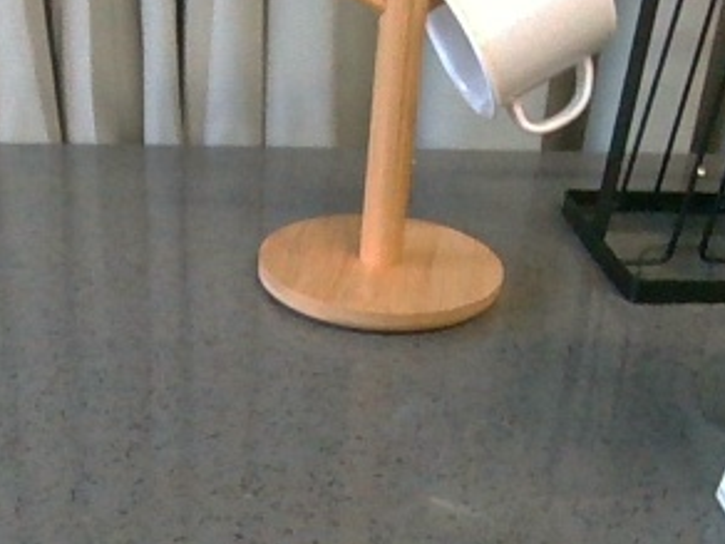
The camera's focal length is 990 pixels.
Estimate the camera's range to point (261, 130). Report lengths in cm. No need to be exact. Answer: 74 centimetres
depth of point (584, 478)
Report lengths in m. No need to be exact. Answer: 0.39 metres
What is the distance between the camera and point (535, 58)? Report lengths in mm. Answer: 473 millimetres
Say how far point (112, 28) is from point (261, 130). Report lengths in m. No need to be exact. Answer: 0.13 metres
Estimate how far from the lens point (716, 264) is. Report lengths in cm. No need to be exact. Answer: 58 centimetres
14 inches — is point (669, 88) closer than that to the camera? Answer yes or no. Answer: no
